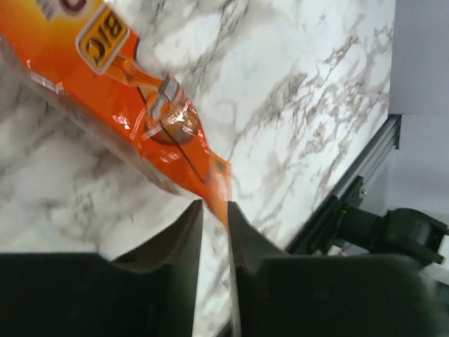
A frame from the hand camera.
How far should I advance the hand so its fingertips are level with the narrow orange pack?
=> Roughly 18 millimetres.
gripper has to go left to reach the narrow orange pack? (yes/no)
=> yes
